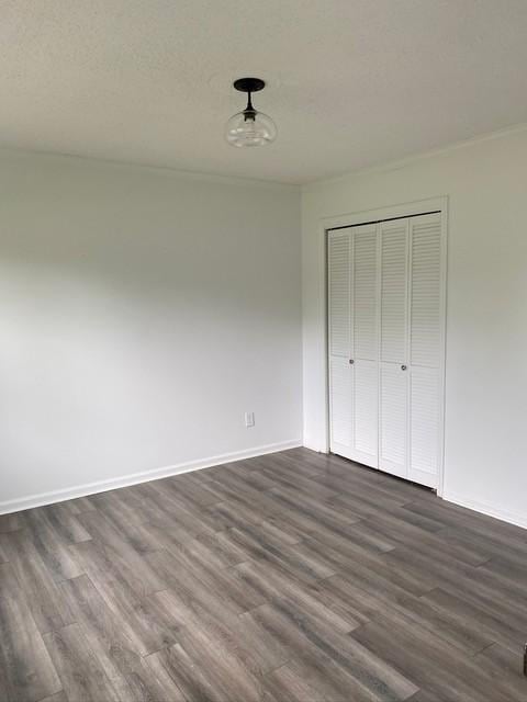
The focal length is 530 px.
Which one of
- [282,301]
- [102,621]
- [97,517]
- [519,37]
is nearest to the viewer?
[519,37]

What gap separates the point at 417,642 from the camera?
2.26 m

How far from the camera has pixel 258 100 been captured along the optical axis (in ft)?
8.68

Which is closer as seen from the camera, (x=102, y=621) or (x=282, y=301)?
(x=102, y=621)

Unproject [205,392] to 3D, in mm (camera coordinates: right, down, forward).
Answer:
(-483, 345, 4469)

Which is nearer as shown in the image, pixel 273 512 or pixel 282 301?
pixel 273 512

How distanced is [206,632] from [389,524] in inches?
59.0

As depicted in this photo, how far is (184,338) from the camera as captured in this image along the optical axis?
4.31 m

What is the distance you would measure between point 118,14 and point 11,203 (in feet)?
6.83

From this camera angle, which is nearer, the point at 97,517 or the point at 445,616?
the point at 445,616

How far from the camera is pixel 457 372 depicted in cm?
363

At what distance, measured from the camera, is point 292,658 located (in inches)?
85.6

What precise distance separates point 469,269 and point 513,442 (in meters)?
1.14

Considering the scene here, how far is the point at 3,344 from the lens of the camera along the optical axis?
3.57 meters

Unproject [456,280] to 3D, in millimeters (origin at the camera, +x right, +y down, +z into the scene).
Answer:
(1297, -477, 3590)

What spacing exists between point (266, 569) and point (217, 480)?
140cm

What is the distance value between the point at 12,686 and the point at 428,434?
293cm

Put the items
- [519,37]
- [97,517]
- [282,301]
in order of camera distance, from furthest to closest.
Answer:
1. [282,301]
2. [97,517]
3. [519,37]

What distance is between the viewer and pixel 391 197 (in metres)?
4.03

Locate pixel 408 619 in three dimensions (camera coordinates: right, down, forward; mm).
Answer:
(660, 1218, 2420)

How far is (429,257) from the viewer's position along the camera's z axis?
3799 mm

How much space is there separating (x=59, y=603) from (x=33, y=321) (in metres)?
1.88

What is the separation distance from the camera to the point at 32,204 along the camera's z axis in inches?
143
